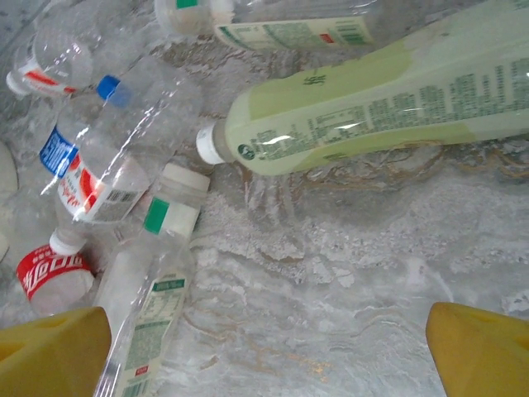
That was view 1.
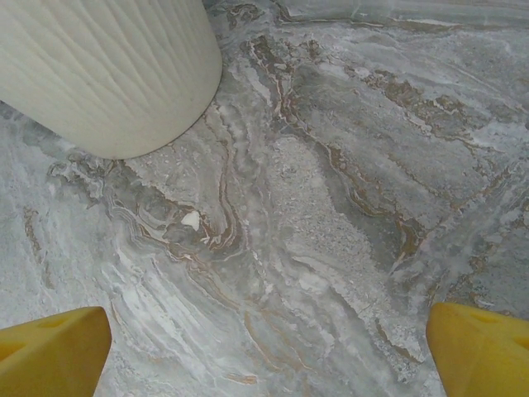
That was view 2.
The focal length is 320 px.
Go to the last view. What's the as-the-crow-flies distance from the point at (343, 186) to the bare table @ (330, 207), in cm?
In the real scene, the point at (343, 186) and the bare table @ (330, 207) are separated by 2.3 cm, point to point.
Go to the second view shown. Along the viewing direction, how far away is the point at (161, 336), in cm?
The camera sees the point at (161, 336) at a depth of 28.0 cm.
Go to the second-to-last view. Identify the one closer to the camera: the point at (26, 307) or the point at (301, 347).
Looking at the point at (26, 307) and the point at (301, 347), the camera sits closer to the point at (301, 347).
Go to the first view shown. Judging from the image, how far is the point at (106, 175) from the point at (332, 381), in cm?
Going straight from the point at (106, 175) to the point at (332, 381) covers 24.6 cm.
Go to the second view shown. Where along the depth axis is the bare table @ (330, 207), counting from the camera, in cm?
As far as I can tell, the bare table @ (330, 207) is 28.8 cm from the camera.
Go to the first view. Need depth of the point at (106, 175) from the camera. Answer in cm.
The camera sees the point at (106, 175) at a depth of 28.2 cm.
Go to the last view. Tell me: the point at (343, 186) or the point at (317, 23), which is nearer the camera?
Looking at the point at (343, 186) and the point at (317, 23), what sits nearer the lens is the point at (343, 186).
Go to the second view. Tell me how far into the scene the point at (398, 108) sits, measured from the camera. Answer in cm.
The depth of the point at (398, 108) is 31.2 cm.
